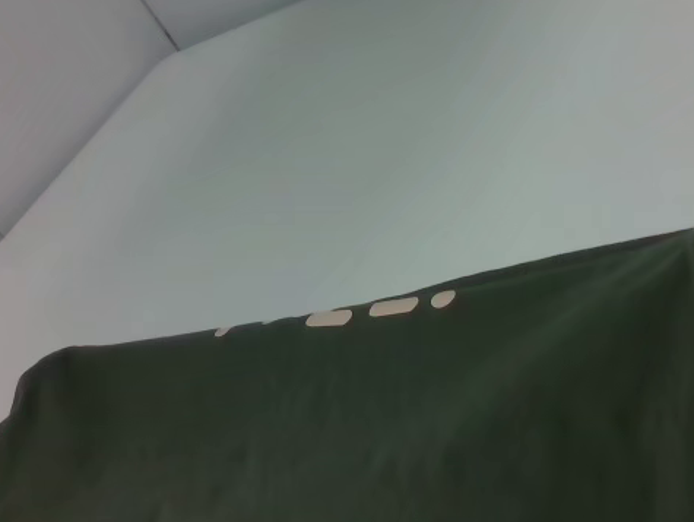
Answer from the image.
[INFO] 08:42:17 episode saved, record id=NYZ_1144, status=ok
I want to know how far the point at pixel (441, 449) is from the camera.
From the lens, the point at pixel (441, 449) is about 405 millimeters away.
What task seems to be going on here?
No clear task can be made out.
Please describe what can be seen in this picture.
A dark green cloth-like surface with a few pale rounded marks along its upper edge fills the lower part of the view, with plain pale walls or ceiling behind it.
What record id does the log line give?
NYZ_1144
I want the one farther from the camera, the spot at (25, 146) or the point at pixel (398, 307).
In this photo, of the spot at (25, 146) and the point at pixel (398, 307), the more distant one is the spot at (25, 146).
